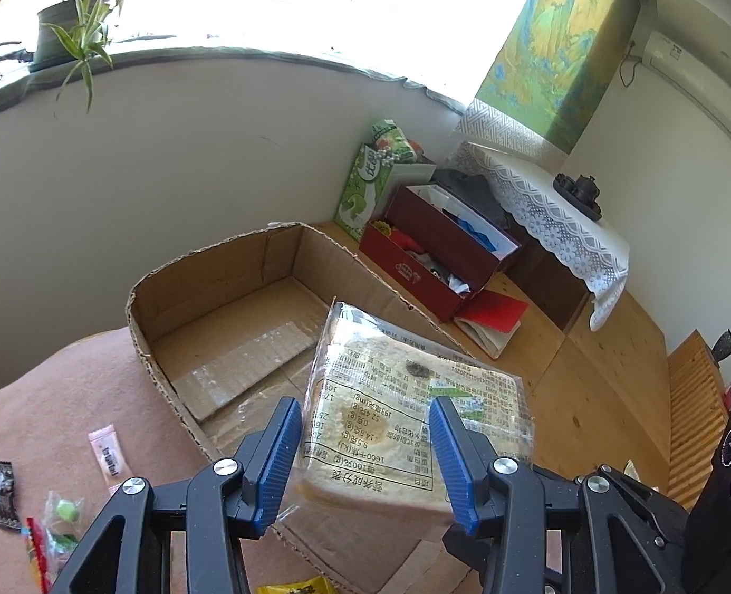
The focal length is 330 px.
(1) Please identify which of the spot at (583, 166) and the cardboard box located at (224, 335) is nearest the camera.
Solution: cardboard box located at (224, 335)
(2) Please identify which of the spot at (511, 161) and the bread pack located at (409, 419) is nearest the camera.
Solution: bread pack located at (409, 419)
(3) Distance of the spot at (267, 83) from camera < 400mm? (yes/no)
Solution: no
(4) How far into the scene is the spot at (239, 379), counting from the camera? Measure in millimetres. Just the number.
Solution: 220
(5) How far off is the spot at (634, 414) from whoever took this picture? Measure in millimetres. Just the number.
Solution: 782
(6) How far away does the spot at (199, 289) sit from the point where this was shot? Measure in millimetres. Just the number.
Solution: 232
